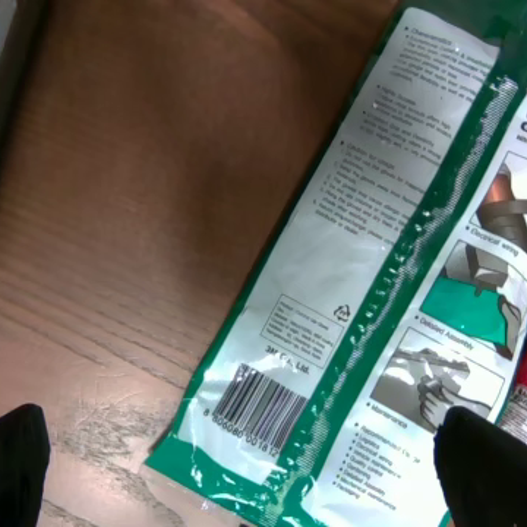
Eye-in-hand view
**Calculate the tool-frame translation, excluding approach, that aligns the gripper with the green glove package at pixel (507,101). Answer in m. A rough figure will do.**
0.13 m right and 0.05 m up.

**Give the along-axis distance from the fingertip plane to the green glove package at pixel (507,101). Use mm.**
164 mm.

